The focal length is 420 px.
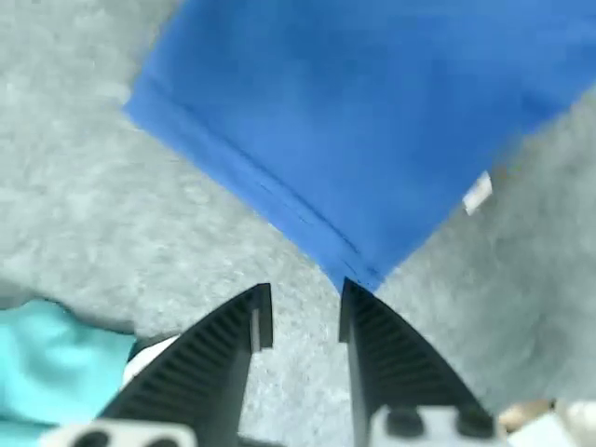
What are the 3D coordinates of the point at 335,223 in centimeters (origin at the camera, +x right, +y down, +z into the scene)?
(1.9, 0.0, 20.8)

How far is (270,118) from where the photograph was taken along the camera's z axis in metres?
0.192

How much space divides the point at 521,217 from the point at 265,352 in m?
0.149

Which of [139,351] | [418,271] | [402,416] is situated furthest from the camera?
[139,351]

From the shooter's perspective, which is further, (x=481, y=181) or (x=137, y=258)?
(x=137, y=258)

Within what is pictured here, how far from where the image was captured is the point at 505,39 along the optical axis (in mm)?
174

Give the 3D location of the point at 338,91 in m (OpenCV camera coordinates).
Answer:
(0.018, -0.059, 0.186)

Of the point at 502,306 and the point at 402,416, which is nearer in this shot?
the point at 402,416

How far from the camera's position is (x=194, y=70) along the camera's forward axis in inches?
7.30

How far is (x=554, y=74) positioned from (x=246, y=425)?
0.801 feet

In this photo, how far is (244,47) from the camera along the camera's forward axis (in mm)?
181

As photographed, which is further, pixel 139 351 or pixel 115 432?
pixel 139 351

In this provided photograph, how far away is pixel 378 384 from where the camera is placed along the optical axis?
0.086m

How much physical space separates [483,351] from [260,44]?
0.189 m

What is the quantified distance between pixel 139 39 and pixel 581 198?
214 millimetres

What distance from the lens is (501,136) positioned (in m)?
0.190

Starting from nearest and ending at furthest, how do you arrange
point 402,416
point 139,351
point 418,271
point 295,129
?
point 402,416 < point 295,129 < point 418,271 < point 139,351

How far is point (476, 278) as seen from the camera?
213 millimetres

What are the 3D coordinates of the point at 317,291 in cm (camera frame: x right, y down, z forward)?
(1.1, 3.5, 22.1)

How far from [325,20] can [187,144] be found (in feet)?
0.268

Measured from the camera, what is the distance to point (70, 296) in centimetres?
22.8

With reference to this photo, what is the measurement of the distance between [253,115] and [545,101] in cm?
12.8

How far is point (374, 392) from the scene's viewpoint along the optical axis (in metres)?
0.084
